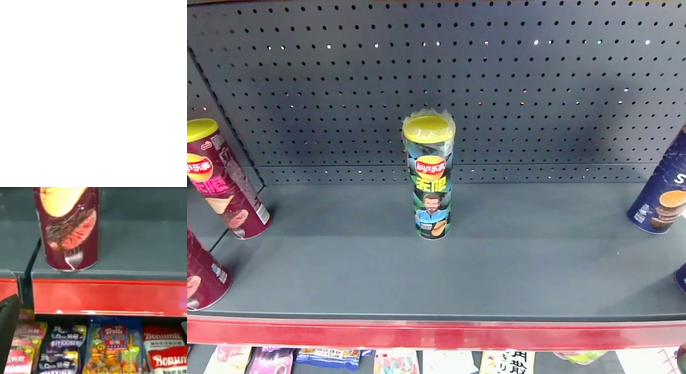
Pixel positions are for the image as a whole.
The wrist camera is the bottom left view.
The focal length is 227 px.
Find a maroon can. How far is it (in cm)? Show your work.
Location: (66, 227)
Edges: (40, 228), (98, 228)
Apparent span = 98 − 40 = 58 px
True span ≈ 6.0 cm
Distance = focal length × true span ÷ apparent span = 227 × 6.0 ÷ 58 = 23.5 cm
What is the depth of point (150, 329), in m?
0.700
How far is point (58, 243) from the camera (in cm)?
23.4
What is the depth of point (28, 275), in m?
0.265
